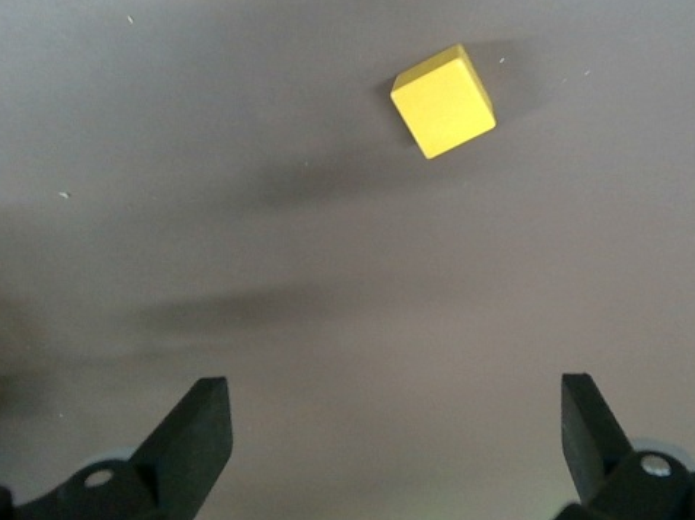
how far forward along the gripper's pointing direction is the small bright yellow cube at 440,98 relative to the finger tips 0.199 meters
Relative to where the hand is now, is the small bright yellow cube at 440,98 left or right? right
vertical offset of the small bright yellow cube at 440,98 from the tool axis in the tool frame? up by 0.088 meters
